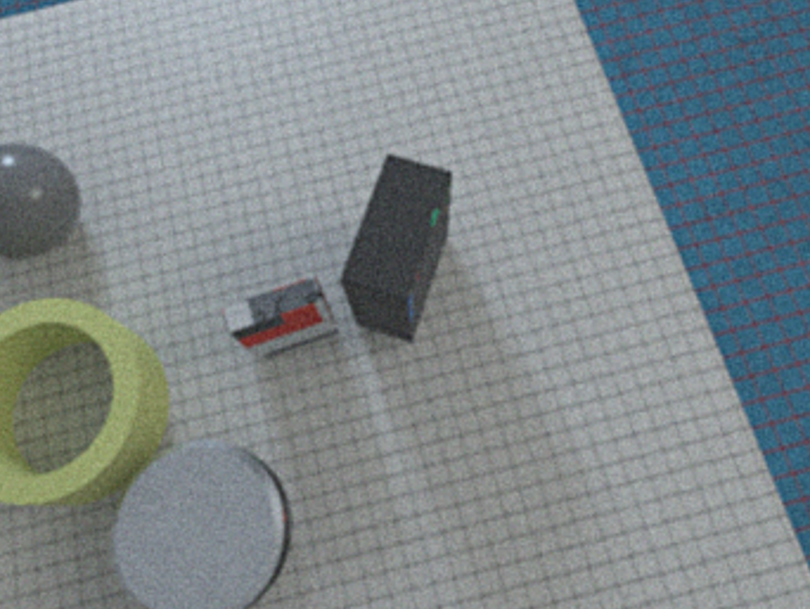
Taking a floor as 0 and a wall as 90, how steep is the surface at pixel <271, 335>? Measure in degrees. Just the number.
90
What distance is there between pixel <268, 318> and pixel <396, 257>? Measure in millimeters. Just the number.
69
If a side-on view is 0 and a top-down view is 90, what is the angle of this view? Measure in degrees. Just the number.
75
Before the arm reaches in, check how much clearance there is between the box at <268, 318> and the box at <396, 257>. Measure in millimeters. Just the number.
10
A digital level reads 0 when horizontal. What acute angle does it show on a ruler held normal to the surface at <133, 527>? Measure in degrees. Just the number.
90
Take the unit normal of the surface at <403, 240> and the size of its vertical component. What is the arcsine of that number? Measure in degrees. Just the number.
90
